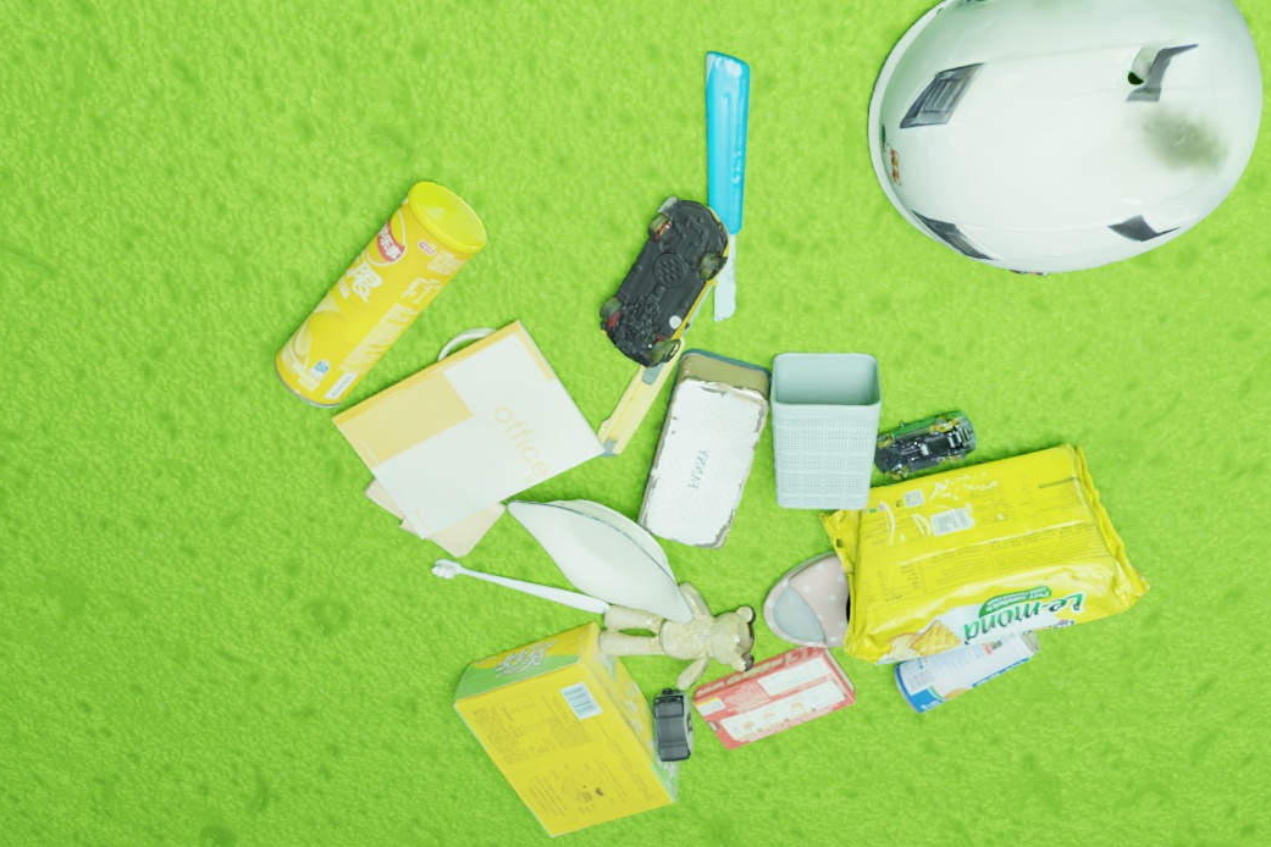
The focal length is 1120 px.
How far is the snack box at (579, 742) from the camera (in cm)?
116.9
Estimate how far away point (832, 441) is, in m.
0.913
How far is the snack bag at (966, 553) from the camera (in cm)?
95.1
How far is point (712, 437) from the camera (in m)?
0.960
